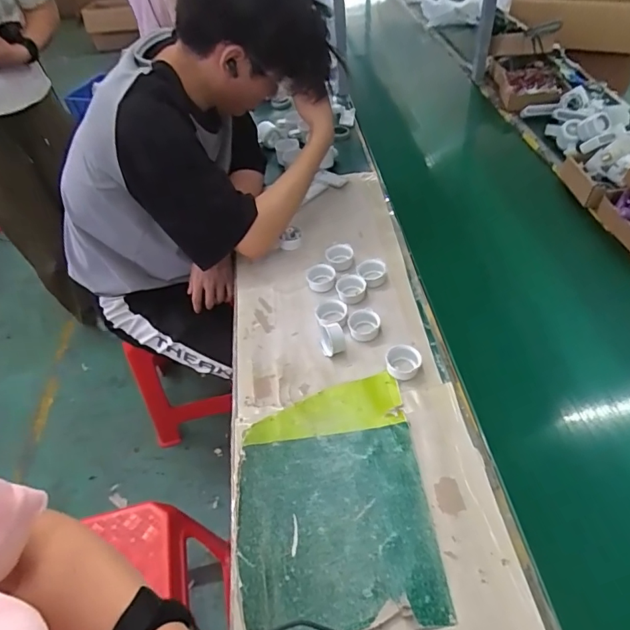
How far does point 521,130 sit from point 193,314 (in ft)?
3.194

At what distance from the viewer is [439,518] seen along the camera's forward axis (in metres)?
0.573

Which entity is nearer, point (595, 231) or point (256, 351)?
point (256, 351)

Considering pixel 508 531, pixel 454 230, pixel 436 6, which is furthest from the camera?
pixel 436 6

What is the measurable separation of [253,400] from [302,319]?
0.595 ft

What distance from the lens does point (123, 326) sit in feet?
3.621

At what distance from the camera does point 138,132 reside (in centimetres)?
78.4

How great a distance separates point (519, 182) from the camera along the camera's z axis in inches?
50.76

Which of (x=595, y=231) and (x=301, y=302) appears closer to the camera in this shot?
(x=301, y=302)

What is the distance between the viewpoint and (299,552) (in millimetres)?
565

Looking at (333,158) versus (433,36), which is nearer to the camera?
(333,158)

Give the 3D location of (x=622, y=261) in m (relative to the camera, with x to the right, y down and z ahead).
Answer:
(0.618, -0.107, 0.925)

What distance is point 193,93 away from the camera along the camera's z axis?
0.882 m

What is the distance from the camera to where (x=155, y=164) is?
2.725 ft

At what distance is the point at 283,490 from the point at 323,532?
76mm

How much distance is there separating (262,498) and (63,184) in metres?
0.764

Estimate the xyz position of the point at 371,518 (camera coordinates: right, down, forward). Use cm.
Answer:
(7.1, 25.6, 58.5)

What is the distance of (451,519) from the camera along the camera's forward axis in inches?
22.43

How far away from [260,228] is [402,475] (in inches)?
20.86

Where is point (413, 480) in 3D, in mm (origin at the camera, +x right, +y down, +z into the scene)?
(129, 218, 608)

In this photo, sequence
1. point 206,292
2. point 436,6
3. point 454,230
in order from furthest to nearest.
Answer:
point 436,6, point 454,230, point 206,292

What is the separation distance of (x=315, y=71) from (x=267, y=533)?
32.23 inches

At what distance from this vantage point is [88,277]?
1050mm
